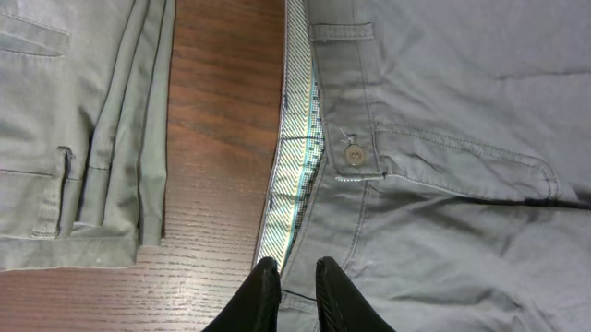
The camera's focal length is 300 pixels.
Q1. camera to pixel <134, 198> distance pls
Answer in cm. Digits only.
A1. 19.0

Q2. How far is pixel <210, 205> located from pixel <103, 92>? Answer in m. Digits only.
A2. 0.095

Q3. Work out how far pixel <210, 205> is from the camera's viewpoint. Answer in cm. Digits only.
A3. 21.1

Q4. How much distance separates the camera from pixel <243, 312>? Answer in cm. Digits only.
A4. 6.0

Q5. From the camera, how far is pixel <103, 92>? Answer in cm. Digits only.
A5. 17.6

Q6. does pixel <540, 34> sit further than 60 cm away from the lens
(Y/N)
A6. N

